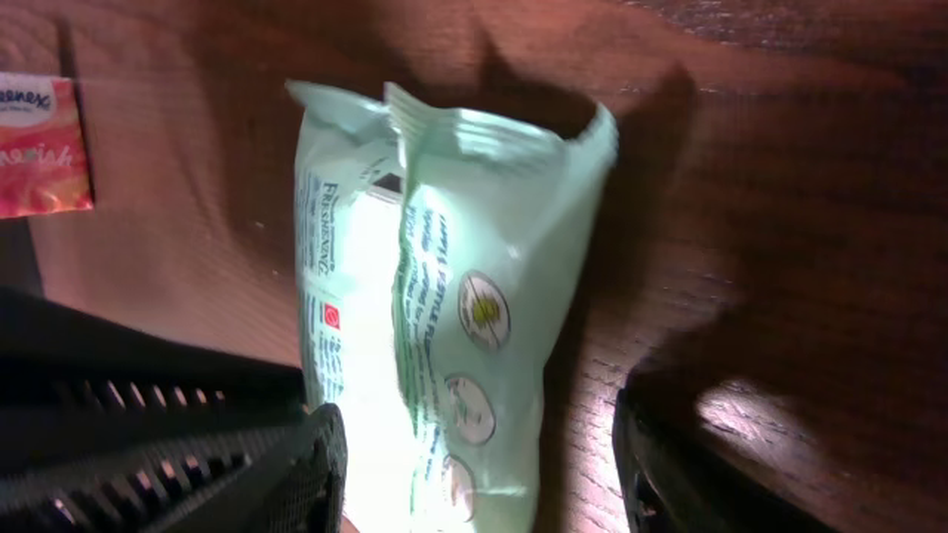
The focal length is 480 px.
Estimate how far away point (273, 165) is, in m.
0.154
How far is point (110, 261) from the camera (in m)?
0.287
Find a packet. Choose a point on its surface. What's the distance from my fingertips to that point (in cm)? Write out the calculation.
Where the fingertips would meet: pixel (468, 441), depth ≈ 9.5 cm
Packet: pixel (45, 169), depth ≈ 26.1 cm
Forward = object depth − fingertip depth = 26.1 − 9.5 = 16.6 cm
Right of the fingertips ≈ -23.2 cm
Down from the fingertips ≈ -8.7 cm
Distance = √(forward² + right² + down²) = √(16.6² + (-23.2)² + (-8.7)²) = 29.8 cm
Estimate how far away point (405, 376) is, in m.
0.093
